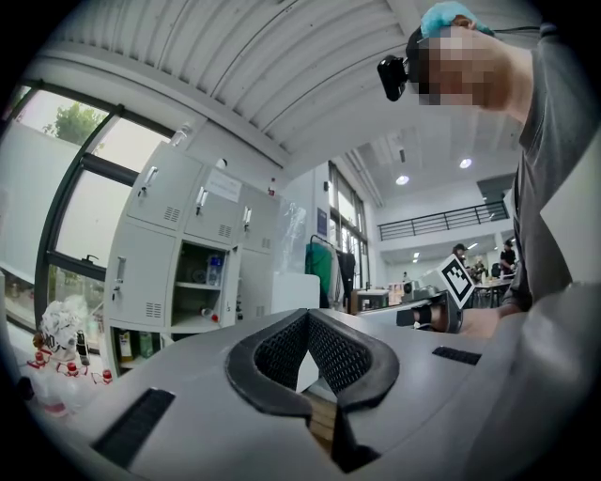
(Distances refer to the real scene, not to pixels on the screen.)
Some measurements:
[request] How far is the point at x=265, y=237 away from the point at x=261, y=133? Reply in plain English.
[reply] approx 1.43 m
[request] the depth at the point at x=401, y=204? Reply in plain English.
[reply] It's roughly 5.26 m from the lens.
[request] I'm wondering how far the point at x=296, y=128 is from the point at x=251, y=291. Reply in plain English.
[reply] About 1.82 m, straight-line.
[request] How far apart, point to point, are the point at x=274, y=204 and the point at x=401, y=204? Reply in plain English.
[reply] approx 6.15 m
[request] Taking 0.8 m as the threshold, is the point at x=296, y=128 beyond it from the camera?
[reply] yes
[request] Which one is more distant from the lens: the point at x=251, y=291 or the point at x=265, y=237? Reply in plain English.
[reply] The point at x=265, y=237 lies farther out.
